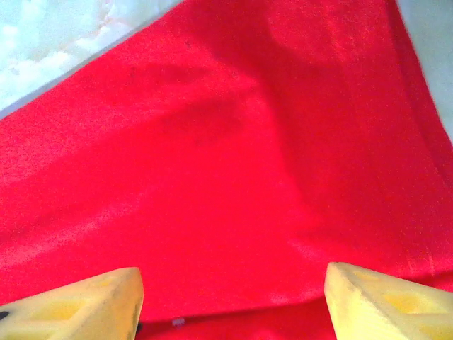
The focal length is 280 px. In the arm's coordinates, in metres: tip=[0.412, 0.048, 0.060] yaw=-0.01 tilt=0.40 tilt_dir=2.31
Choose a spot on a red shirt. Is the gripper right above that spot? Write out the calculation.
Red shirt: at (213, 178)
Going straight down, the gripper lands at: (256, 234)
Gap right in the picture ≈ -0.022 m
Gap up in the picture ≈ 0.026 m
Picture right, in the arm's axes = (cos(yaw), sin(yaw)) = (cos(-0.01), sin(-0.01)) = (1.000, -0.010)
Picture up, in the arm's axes = (-sin(yaw), cos(yaw)) = (0.010, 1.000)
Move = gap right × picture right + gap up × picture up = -0.022 × (1.000, -0.010) + 0.026 × (0.010, 1.000) = (-0.022, 0.026) m
New position = tip + move = (0.412, 0.048) + (-0.022, 0.026) = (0.390, 0.074) m
Distance to move = √((-0.022)² + 0.026²) = 0.034 m
Lined up (within 0.02 m)? 0.034 ≥ 0.02, so no
